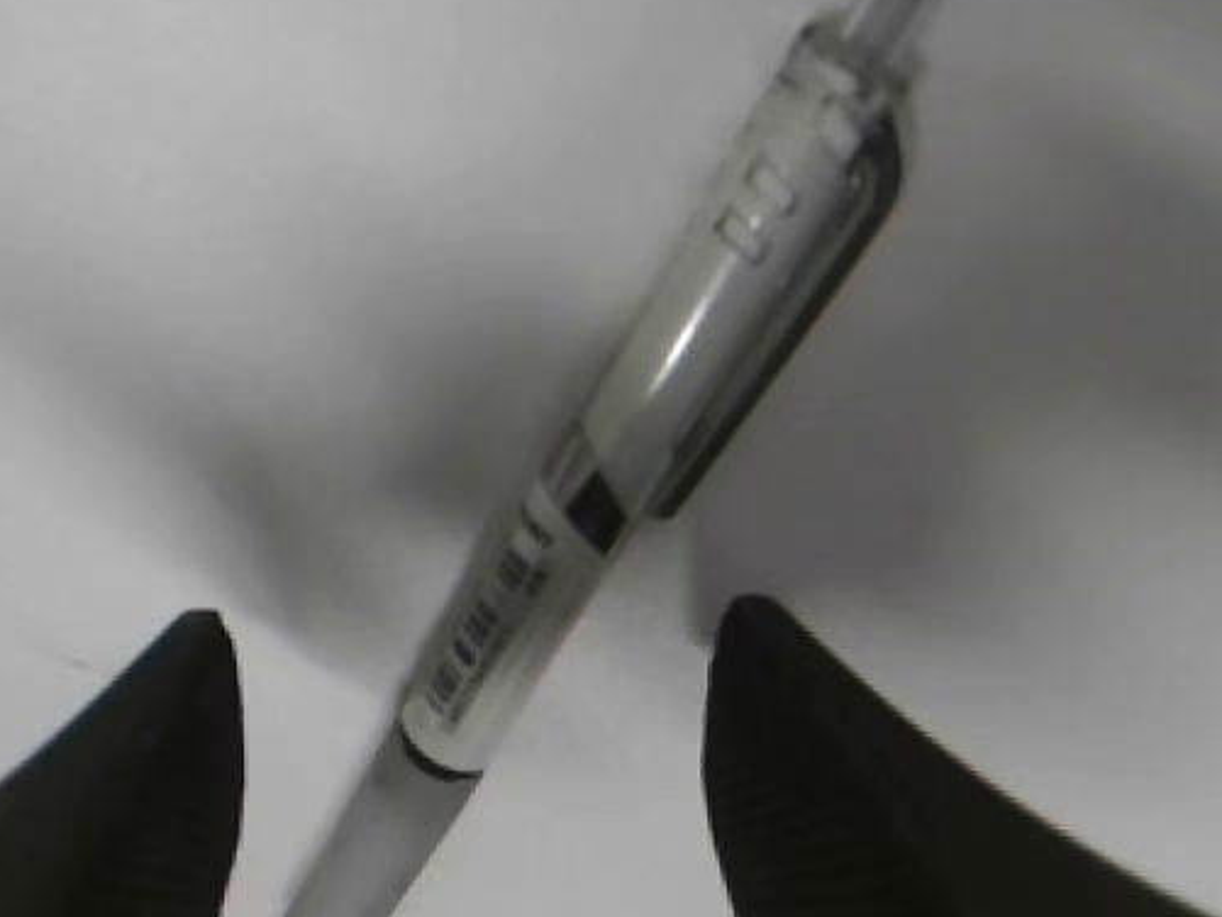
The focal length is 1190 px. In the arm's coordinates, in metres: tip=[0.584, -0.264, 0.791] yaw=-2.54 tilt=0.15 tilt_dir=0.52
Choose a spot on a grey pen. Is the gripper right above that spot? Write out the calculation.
Grey pen: at (606, 493)
Where the gripper would land: (484, 660)
Error right in the picture ~ 0.012 m
Error up in the picture ~ 0.020 m
Picture right, in the arm's axes = (cos(yaw), sin(yaw)) = (cos(-2.54), sin(-2.54)) = (-0.824, -0.566)
Picture up, in the arm's axes = (-sin(yaw), cos(yaw)) = (0.566, -0.824)
Move = error right * picture right + error up * picture up = 0.012 * (-0.824, -0.566) + 0.020 * (0.566, -0.824) = (0.001, -0.023) m
Goal = tip + move = (0.584, -0.264) + (0.001, -0.023) = (0.585, -0.287) m
Distance to move = sqrt(0.001**2 + (-0.023)**2) = 0.023 m
Lined up (within 0.02 m)? 0.023 >= 0.02, so no
